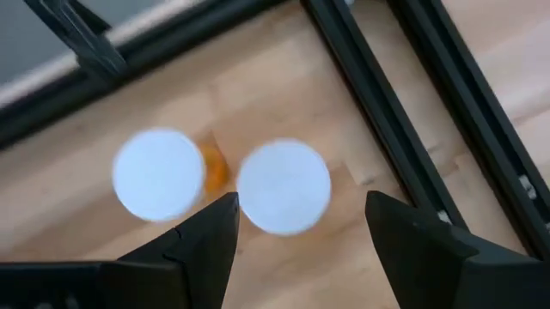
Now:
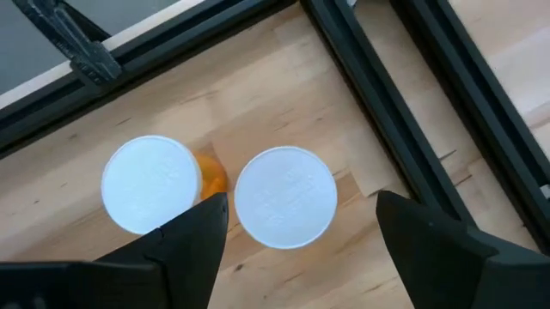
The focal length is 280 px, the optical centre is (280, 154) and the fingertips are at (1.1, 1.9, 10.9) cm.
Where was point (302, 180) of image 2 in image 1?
[299, 172]
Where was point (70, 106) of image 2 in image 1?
[76, 99]
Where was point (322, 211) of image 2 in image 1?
[316, 200]
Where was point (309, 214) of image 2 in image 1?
[305, 202]
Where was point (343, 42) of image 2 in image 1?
[339, 39]
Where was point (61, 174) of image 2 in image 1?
[68, 164]
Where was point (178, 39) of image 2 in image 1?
[180, 33]
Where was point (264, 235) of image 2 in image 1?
[263, 221]
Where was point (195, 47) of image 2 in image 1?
[197, 41]
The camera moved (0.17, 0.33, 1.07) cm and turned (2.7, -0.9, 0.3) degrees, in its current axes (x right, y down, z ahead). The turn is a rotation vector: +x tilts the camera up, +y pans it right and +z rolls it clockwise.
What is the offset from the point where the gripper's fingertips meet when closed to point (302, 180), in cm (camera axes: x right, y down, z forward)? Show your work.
Same point in image 1: (299, 172)
Lens distortion: small
Corrected for the turn = (299, 172) rotated by (-2.7, 0.9, -0.3) degrees = (304, 185)
Disparity in y = 185 - 180 = 5 px, too small to triangulate
Depth by eye ≈ 11.6 cm
Right of the camera = (x - centre x) × depth / focal length = (302 - 280) × 11.6 / 280 = 0.9 cm
Down from the camera = (y - centre y) × depth / focal length = (180 - 154) × 11.6 / 280 = 1.1 cm
Offset = (right, down, depth) - fingertips = (0.9, 1.1, 11.6) - (1.1, 1.9, 10.9) = (-0.2, -0.8, 0.7) cm
Would closing now pinch that exact spot? maybe
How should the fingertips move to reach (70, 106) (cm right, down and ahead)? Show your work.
Same point in image 1: (76, 99)
Lens distortion: small
Corrected for the turn = (76, 99) rotated by (-2.7, 0.9, -0.3) degrees = (84, 114)
Disparity in x = 84 - 70 = 14 px
Pixels from centre = 84 - 280 = -196 px
Depth = (focal length × move right - pixels from centre × move ahead) / disparity = (280 × 0.17 - (-196) × 1.07) / 14 = (47.6 - (-209.72)) / 14 = 257.32 / 14 = 18.4 cm
Right of the camera ≈ -14.0 cm
Down from the camera ≈ -3.2 cm
Offset = (right, down, depth) - fingertips = (-14.0, -3.2, 18.4) - (1.1, 1.9, 10.9) = (-15.1, -5.1, 7.5) cm
Would closing now pinch that exact spot? no
